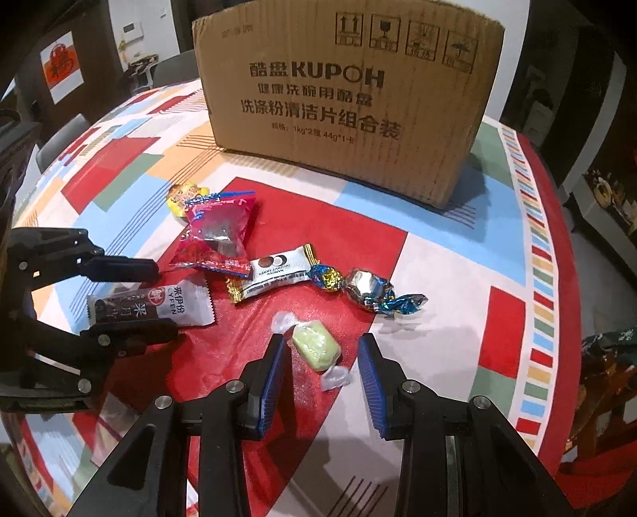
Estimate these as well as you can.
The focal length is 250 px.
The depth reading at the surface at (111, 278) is 4.7 in.
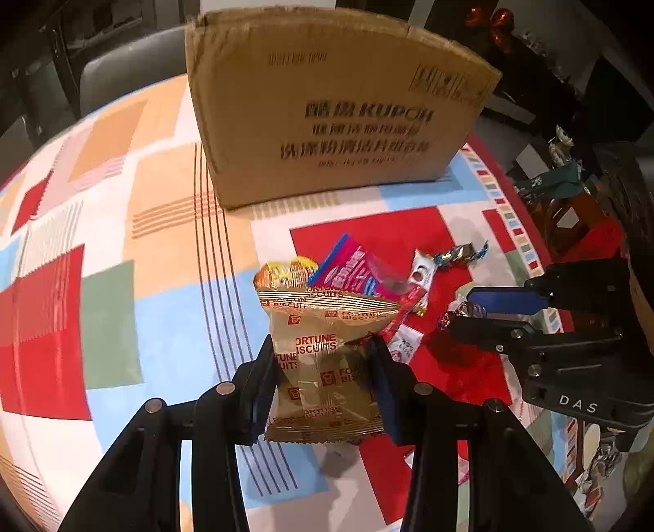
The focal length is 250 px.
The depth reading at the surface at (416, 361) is 7.1 in.
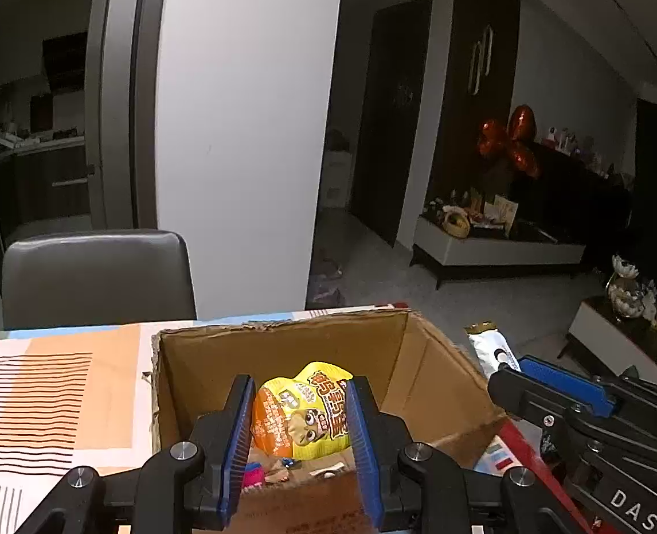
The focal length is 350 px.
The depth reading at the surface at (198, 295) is 52.7 in.
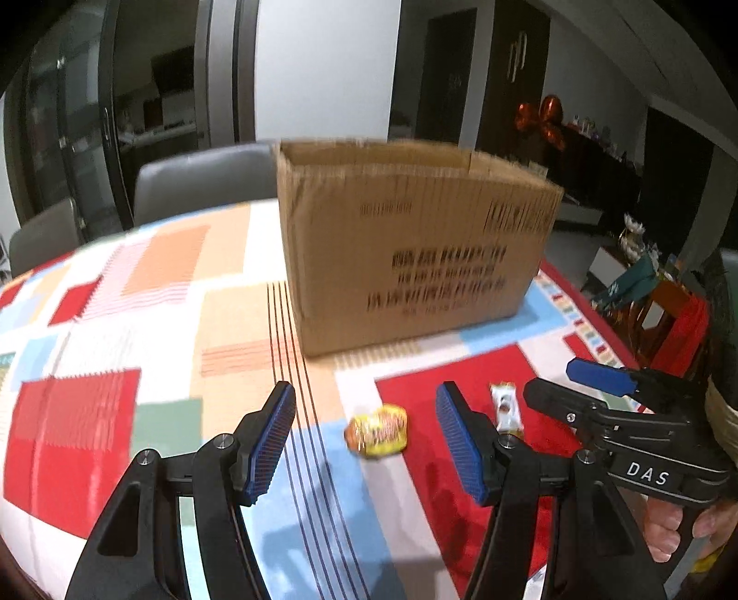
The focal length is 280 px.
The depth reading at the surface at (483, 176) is 6.4 in.
